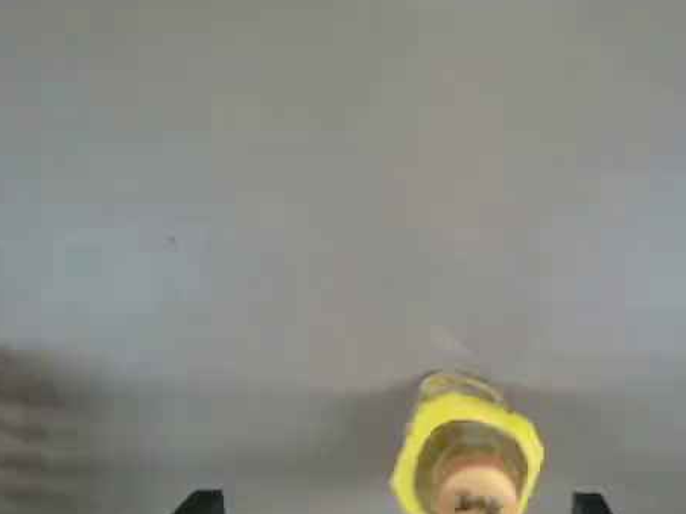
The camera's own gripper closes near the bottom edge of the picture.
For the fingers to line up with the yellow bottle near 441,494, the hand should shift 1.0 centimeters right.
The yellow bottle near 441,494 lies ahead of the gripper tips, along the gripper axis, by 10.7 centimeters.
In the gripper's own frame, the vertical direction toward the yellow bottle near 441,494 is down.
